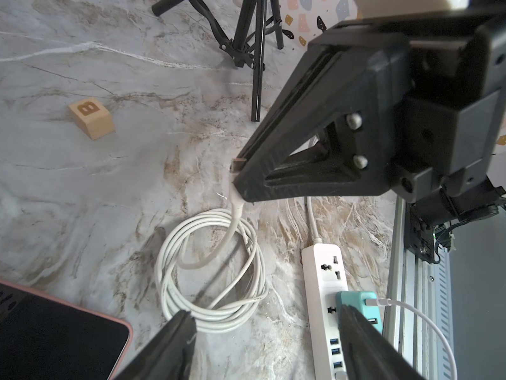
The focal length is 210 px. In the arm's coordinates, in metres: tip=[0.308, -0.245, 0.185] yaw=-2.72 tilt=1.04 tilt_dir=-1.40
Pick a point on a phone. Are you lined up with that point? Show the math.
Phone: at (34, 337)
Going straight down, the gripper lands at: (207, 323)
Error right in the image ≈ -0.141 m
Error up in the image ≈ -0.009 m
Image right, in the arm's axes = (cos(yaw), sin(yaw)) = (cos(-2.72), sin(-2.72)) = (-0.912, -0.409)
Image up, in the arm's axes = (-sin(yaw), cos(yaw)) = (0.409, -0.912)
Move = error right · image right + error up · image up = -0.141 · (-0.912, -0.409) + (-0.009) · (0.409, -0.912) = (0.125, 0.066) m
New position = tip + move = (0.308, -0.245) + (0.125, 0.066) = (0.433, -0.179) m
Distance to move = √(0.125² + 0.066²) = 0.141 m
Lined up (within 0.02 m)? 0.141 ≥ 0.02, so no
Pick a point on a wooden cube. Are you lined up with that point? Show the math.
Wooden cube: at (93, 119)
Going straight down, the gripper lands at: (207, 323)
Error right in the image ≈ -0.162 m
Error up in the image ≈ 0.192 m
Image right, in the arm's axes = (cos(yaw), sin(yaw)) = (cos(-2.72), sin(-2.72)) = (-0.912, -0.409)
Image up, in the arm's axes = (-sin(yaw), cos(yaw)) = (0.409, -0.912)
Move = error right · image right + error up · image up = -0.162 · (-0.912, -0.409) + 0.192 · (0.409, -0.912) = (0.226, -0.109) m
New position = tip + move = (0.308, -0.245) + (0.226, -0.109) = (0.534, -0.354) m
Distance to move = √(0.226² + (-0.109)²) = 0.251 m
Lined up (within 0.02 m)? 0.251 ≥ 0.02, so no
